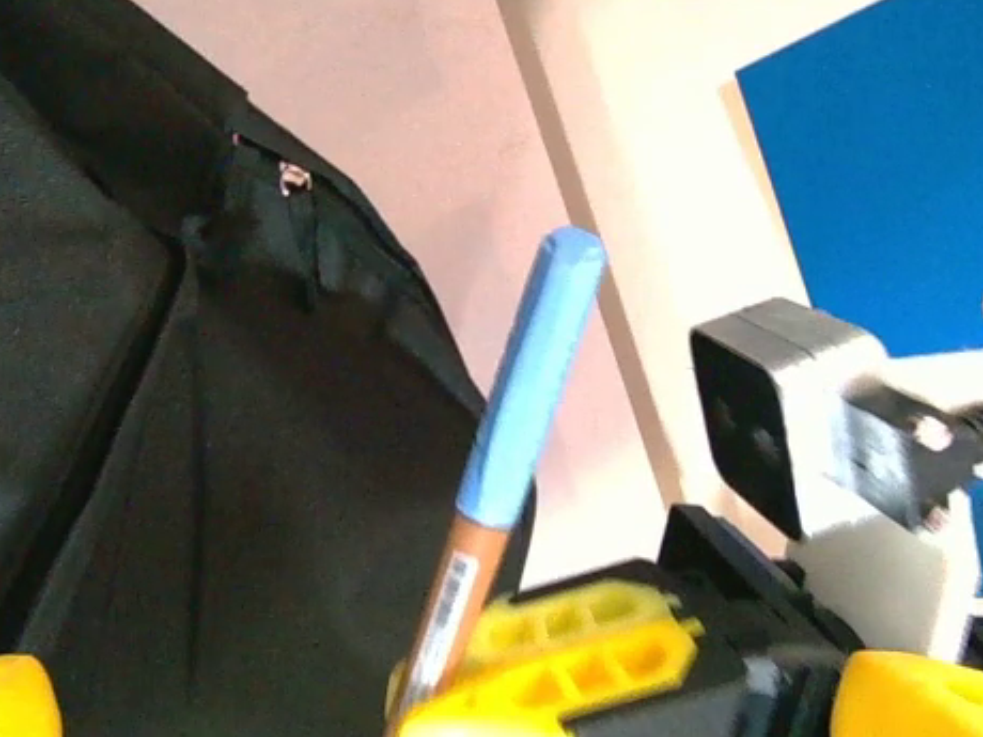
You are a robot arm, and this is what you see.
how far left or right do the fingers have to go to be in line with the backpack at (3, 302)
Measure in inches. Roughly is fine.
4 inches to the left
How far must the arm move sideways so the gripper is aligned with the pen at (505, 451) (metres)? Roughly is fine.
0.01 metres to the right
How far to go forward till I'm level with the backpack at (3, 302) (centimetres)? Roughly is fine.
roughly 13 centimetres
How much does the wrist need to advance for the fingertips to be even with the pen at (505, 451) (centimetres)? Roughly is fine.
roughly 7 centimetres
